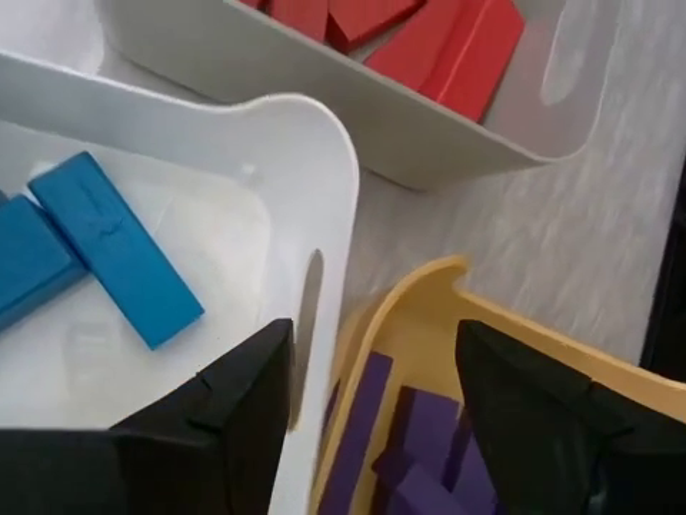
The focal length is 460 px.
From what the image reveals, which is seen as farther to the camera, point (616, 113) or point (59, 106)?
point (616, 113)

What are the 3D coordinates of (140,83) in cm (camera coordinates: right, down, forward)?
(-8.7, -7.5, 19.4)

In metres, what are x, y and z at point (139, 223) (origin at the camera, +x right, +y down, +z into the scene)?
(-0.079, -0.013, 0.176)

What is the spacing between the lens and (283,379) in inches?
3.61

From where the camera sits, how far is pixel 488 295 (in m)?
0.250

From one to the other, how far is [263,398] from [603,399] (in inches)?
2.05

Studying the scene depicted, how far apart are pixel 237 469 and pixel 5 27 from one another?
0.206 m

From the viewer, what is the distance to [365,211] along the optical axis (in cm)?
22.8

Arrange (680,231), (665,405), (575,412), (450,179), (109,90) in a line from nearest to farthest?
(575,412) → (109,90) → (450,179) → (665,405) → (680,231)

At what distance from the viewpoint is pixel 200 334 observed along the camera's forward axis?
19.5cm

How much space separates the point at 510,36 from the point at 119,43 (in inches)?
7.01

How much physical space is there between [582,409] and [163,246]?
0.168m

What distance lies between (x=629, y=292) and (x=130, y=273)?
0.912ft

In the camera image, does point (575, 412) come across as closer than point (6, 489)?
No

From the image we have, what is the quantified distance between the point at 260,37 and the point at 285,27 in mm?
11

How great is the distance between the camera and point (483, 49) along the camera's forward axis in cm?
22.0

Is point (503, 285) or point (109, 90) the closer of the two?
point (109, 90)

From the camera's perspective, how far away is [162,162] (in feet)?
0.631

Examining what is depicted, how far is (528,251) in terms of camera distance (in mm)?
261

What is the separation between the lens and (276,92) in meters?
0.168

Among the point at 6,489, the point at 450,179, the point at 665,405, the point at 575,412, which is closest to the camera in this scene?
the point at 6,489

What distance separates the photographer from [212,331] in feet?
0.645

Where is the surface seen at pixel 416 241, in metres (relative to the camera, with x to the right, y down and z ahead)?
(0.037, -0.008, 0.237)
